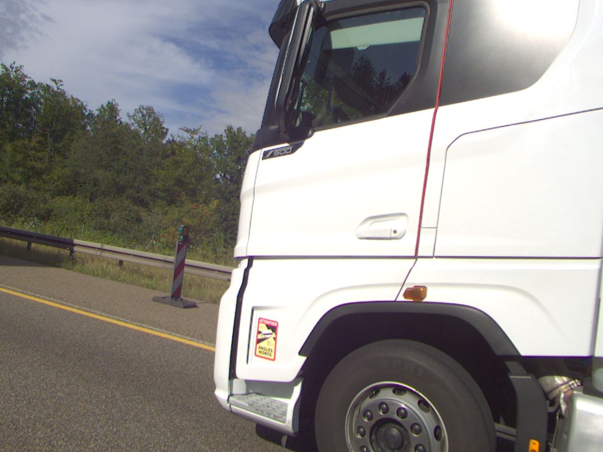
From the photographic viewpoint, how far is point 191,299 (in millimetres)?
10152

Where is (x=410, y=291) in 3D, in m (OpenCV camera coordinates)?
(0.60, 0.35, 2.81)

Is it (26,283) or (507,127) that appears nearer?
(507,127)

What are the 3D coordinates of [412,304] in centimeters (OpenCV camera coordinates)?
(61, 42, 280)

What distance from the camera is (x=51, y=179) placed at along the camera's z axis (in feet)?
231

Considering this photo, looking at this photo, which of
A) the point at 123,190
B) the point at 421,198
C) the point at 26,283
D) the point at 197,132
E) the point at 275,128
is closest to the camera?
the point at 421,198

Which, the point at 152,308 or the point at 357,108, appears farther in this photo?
the point at 152,308

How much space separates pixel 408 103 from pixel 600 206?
1065mm

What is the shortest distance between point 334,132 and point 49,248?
15348 millimetres

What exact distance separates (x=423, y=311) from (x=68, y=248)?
12.6 metres

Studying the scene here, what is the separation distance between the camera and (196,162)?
48.3m

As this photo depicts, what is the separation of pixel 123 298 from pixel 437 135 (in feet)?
25.4

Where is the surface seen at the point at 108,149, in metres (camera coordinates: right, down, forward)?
(-27.11, -10.37, 68.13)

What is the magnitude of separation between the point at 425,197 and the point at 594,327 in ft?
3.28

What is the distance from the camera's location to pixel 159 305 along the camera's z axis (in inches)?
356

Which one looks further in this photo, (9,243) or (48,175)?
(48,175)

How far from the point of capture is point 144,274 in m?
12.6

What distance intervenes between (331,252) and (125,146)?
74.6 metres

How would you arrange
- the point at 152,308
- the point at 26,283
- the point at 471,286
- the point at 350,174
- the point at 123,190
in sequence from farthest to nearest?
the point at 123,190 > the point at 26,283 > the point at 152,308 > the point at 350,174 > the point at 471,286

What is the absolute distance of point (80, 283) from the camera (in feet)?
33.7

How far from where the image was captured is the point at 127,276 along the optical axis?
11.9 m

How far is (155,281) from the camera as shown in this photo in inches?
463

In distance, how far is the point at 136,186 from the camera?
66067mm
